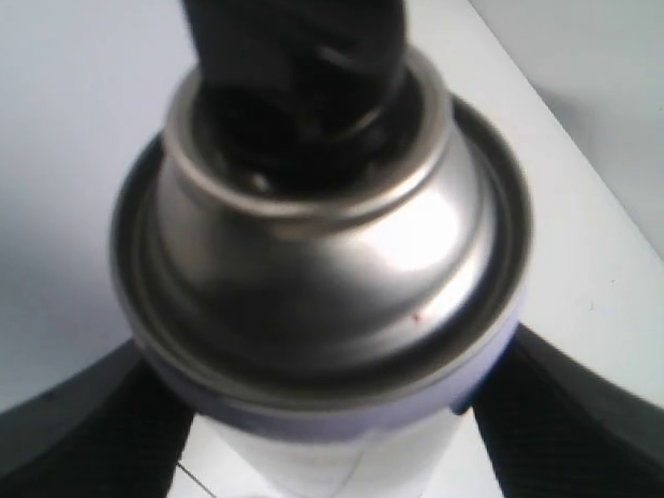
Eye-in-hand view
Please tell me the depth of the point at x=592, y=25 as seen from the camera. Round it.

Roughly 16in

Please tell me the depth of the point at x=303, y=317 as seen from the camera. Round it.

Roughly 3in

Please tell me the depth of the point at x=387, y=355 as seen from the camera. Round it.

Roughly 3in

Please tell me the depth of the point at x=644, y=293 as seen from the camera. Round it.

Roughly 18in

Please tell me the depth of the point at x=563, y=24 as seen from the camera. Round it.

Roughly 16in

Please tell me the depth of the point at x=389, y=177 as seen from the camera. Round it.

Roughly 3in

